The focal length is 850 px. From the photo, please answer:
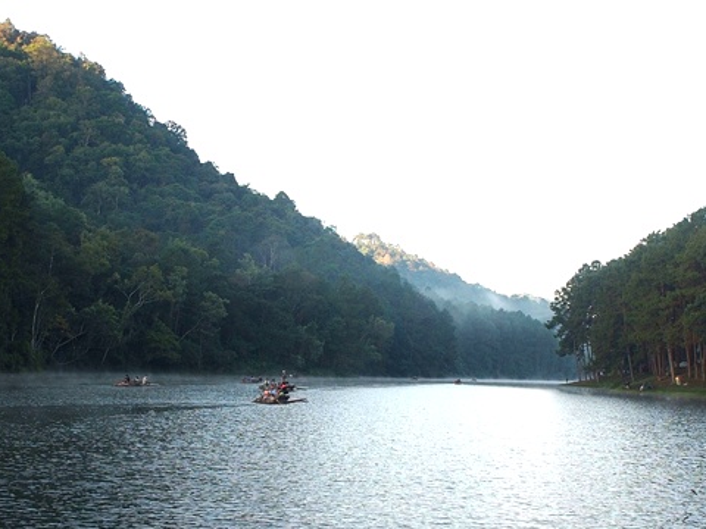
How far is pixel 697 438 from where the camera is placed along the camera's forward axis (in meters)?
50.8

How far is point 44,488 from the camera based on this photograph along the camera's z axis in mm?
28227

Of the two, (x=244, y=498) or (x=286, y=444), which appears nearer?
(x=244, y=498)

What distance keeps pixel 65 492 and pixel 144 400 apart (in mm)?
50109

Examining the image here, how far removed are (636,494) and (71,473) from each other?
67.9 ft

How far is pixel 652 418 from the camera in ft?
225

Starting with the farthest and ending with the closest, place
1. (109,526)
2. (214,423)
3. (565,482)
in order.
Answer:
(214,423)
(565,482)
(109,526)

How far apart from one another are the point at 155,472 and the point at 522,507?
14039mm

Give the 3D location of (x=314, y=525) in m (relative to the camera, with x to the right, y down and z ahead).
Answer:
(-1.12, 7.48, 24.41)

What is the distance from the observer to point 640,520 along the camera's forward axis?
26.3 m

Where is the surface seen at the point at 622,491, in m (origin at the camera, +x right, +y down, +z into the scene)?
(10.06, 8.48, 31.71)

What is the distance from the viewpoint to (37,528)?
886 inches

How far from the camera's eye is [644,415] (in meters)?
72.3

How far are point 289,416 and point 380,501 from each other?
37.1 meters

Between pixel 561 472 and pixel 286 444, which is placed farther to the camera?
pixel 286 444

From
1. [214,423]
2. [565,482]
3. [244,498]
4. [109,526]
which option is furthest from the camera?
[214,423]

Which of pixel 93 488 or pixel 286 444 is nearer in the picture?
pixel 93 488

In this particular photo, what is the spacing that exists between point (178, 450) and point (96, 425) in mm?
12091

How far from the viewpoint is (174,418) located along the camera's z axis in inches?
2281

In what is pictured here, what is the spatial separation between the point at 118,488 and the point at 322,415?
1560 inches

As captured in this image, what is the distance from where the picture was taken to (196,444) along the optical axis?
139 ft

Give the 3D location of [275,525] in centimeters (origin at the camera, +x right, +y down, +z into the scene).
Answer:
(-219, 742, 2422)

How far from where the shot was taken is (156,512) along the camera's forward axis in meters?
25.4
